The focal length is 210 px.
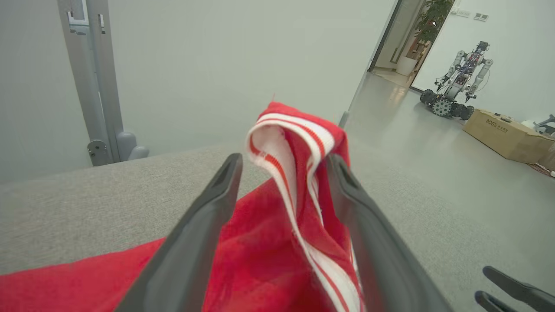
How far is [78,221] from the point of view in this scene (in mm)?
184

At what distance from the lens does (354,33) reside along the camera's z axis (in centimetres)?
75.0

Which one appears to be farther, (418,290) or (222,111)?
(222,111)

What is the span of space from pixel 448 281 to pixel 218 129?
63.3 centimetres

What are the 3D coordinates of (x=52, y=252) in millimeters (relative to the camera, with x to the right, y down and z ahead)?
(-178, 82, 156)

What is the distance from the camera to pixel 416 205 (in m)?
0.362

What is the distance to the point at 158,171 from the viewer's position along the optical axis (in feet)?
0.886

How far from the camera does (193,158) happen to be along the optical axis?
0.314 m

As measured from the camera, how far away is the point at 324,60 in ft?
2.535

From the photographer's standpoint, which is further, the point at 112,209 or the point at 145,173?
the point at 145,173

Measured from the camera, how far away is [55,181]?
8.59 inches

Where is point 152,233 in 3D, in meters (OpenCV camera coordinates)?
(-0.115, 0.078, 0.192)

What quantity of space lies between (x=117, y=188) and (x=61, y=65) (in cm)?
33.6

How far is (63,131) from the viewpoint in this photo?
0.432m

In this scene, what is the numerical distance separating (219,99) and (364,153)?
1.396 feet

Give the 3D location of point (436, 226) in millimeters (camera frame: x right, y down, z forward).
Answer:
(255, 123, 328)

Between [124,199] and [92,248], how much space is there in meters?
0.059

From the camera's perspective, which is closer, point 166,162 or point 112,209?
point 112,209

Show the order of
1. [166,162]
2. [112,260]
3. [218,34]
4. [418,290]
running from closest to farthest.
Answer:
[418,290], [112,260], [166,162], [218,34]

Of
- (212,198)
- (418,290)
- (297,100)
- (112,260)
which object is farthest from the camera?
(297,100)

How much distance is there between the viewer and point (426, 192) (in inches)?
16.33

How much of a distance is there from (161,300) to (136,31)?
0.533 m

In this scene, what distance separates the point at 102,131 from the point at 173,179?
36.3cm
